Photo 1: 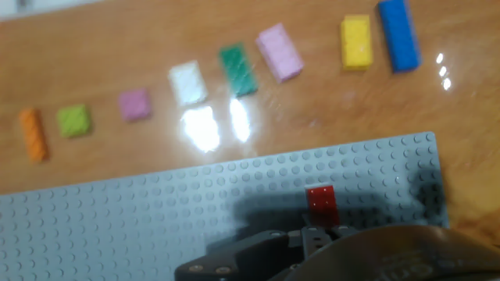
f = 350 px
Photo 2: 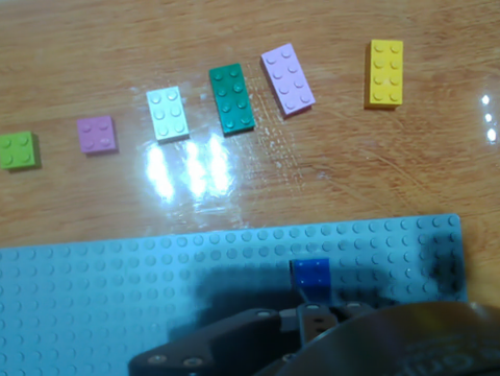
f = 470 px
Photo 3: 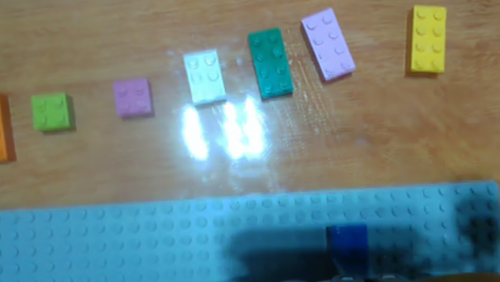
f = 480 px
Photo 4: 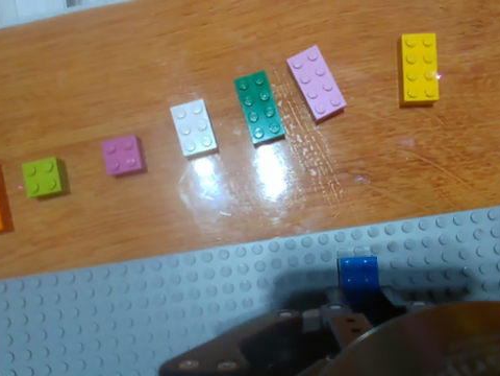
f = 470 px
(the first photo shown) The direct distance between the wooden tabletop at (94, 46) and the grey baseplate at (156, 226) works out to 121 millimeters.
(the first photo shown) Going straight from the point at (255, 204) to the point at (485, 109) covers 165 millimeters.
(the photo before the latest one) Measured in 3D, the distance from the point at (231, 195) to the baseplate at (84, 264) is 76 millimeters.
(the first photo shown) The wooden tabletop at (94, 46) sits 227 millimeters from the camera.
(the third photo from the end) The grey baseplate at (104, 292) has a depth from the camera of 224 millimeters.
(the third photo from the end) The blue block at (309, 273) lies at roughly 221 millimeters from the camera.
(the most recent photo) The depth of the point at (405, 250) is 219 millimeters.
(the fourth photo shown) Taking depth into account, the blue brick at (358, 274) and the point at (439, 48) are 121 millimeters apart.
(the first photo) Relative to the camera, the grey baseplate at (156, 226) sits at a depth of 219 millimeters.
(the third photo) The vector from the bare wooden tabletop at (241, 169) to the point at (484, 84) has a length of 131 millimeters.
